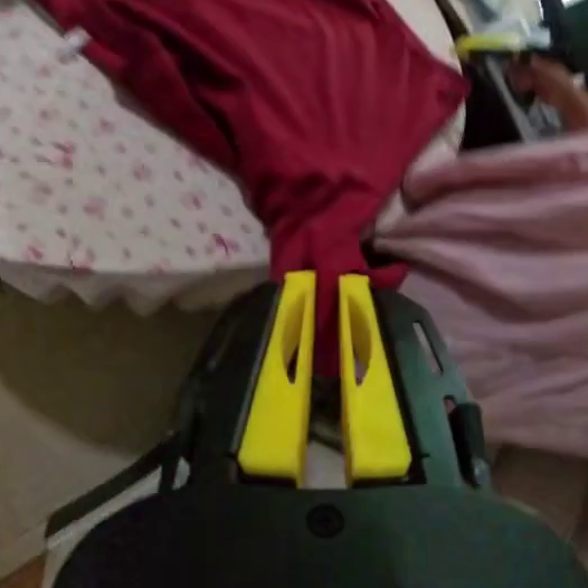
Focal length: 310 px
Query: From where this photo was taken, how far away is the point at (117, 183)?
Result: approximately 200 mm
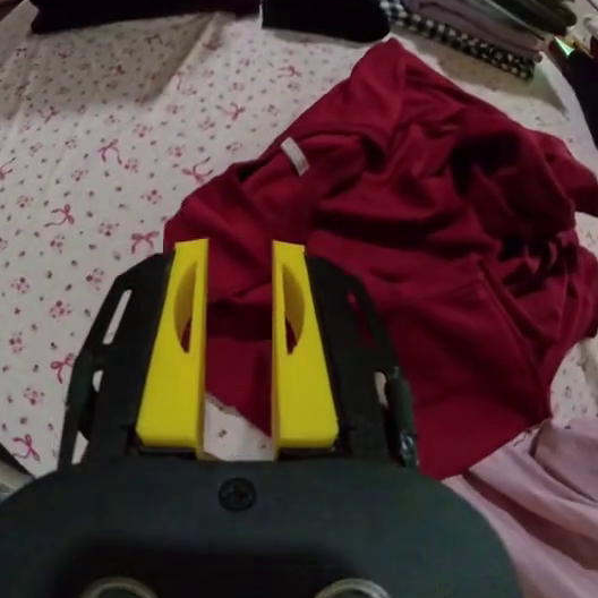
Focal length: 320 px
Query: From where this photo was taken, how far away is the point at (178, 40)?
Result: approximately 278 mm
